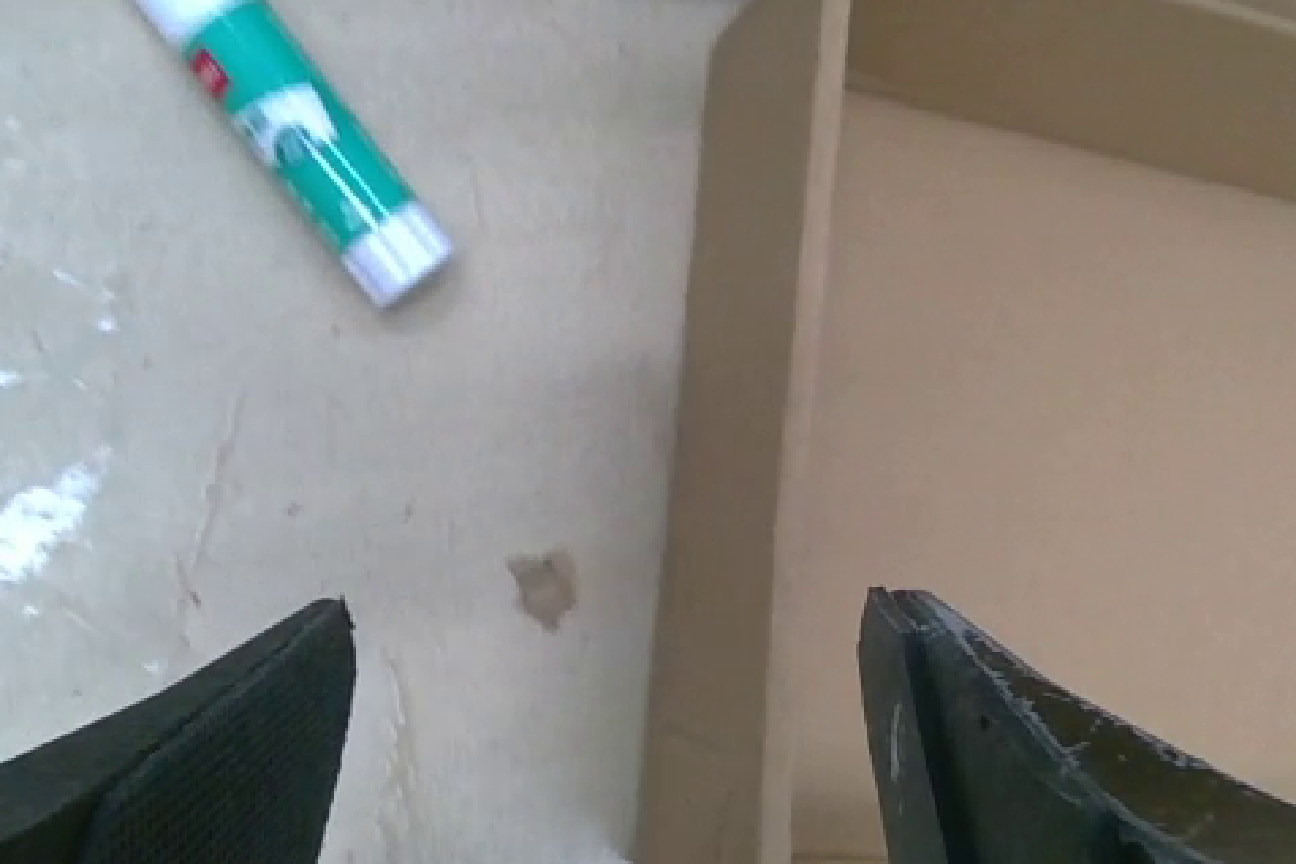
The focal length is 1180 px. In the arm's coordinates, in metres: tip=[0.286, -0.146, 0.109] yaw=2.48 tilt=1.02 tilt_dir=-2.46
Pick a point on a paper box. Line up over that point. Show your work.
Paper box: at (1232, 243)
Where the gripper would land: (480, 594)
Gap right in the picture ≈ 0.200 m
Gap up in the picture ≈ 0.092 m
Picture right, in the arm's axes = (cos(yaw), sin(yaw)) = (cos(2.48), sin(2.48)) = (-0.789, 0.614)
Picture up, in the arm's axes = (-sin(yaw), cos(yaw)) = (-0.614, -0.789)
Move = gap right · picture right + gap up · picture up = 0.200 · (-0.789, 0.614) + 0.092 · (-0.614, -0.789) = (-0.214, 0.050) m
Target = tip + move = (0.286, -0.146) + (-0.214, 0.050) = (0.072, -0.096) m
Distance to move = √((-0.214)² + 0.050²) = 0.220 m
Lined up already (within 0.02 m)? 0.220 ≥ 0.02, so no
